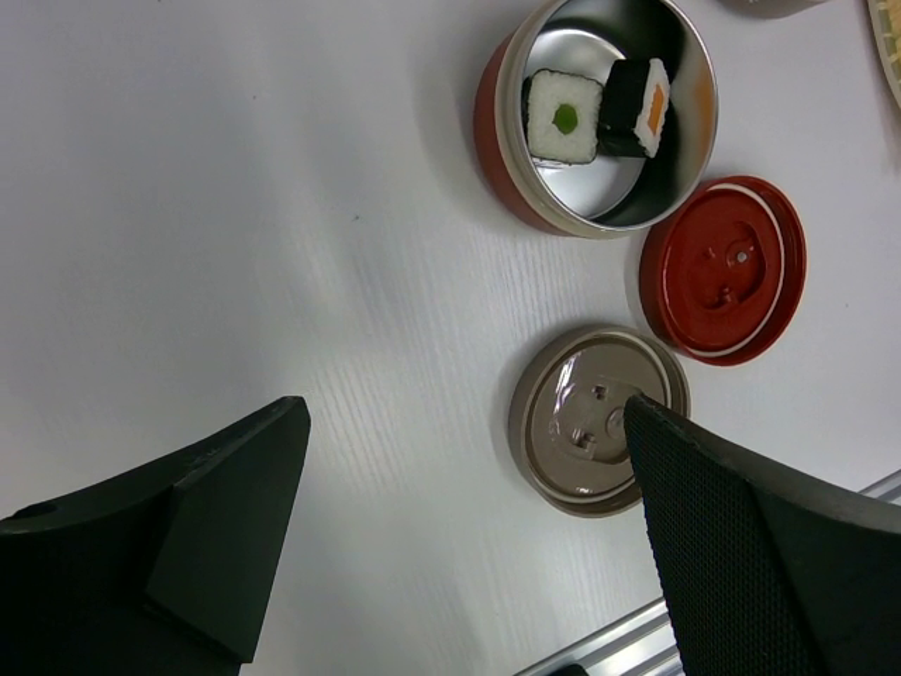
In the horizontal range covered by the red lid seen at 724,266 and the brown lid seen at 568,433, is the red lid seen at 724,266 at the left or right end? right
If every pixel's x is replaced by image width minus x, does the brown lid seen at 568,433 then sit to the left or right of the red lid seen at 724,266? right
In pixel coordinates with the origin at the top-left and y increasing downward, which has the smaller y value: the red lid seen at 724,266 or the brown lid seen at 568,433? the red lid
